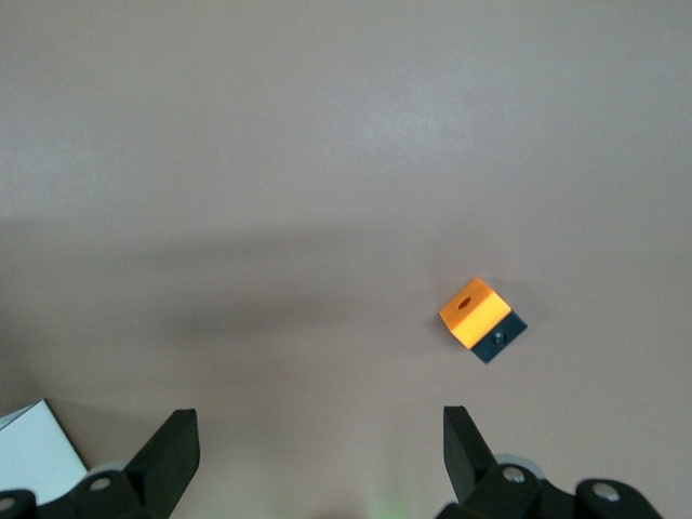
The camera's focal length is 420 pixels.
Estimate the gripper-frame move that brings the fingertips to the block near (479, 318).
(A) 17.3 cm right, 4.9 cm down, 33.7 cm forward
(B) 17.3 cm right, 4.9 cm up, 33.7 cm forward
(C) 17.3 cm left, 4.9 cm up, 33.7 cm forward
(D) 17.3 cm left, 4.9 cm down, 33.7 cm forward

A

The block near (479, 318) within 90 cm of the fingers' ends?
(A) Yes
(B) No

A

